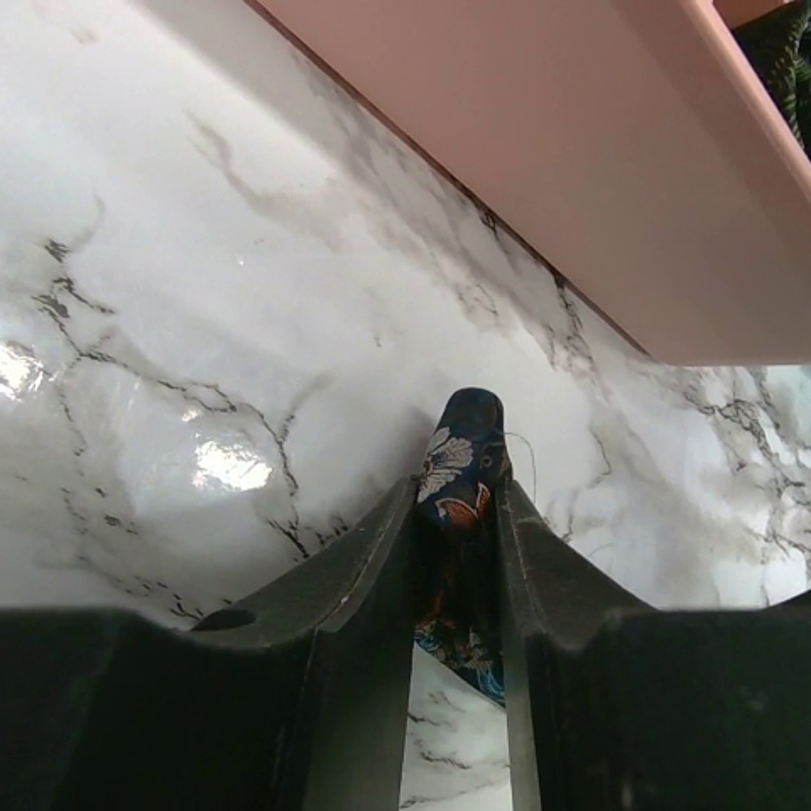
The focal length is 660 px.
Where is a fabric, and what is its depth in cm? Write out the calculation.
Location: (467, 460)
Endpoints: (458, 675), (466, 389)
Span in pixels = √((466 - 458)² + (675 - 389)²) = 286 px
Real span ≈ 6.2 cm
Depth = focal length × real span / span in pixels = 660 × 6.2 / 286 = 14.3 cm
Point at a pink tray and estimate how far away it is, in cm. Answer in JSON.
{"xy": [612, 125], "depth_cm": 13.1}
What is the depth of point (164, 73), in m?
0.13
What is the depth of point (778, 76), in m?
0.13
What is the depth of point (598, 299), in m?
0.20
